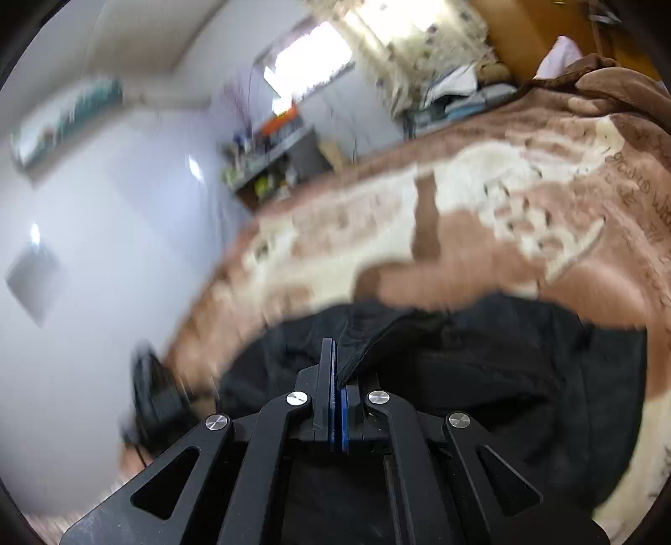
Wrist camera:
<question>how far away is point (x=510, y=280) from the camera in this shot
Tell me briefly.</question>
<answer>Estimated at 0.31 m.</answer>
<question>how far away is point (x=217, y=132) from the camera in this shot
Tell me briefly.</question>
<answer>Estimated at 1.84 m.</answer>
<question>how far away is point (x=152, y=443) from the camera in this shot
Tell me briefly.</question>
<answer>Estimated at 0.17 m.</answer>
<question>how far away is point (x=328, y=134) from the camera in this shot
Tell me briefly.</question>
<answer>Estimated at 1.75 m.</answer>
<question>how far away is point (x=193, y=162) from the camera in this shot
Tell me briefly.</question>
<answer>Estimated at 1.64 m.</answer>
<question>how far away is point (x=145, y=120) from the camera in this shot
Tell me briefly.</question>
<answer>Estimated at 1.29 m.</answer>
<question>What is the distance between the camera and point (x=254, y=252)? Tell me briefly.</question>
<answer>0.99 m.</answer>
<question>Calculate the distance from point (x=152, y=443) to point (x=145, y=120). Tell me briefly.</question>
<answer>About 2.20 m, straight-line.</answer>
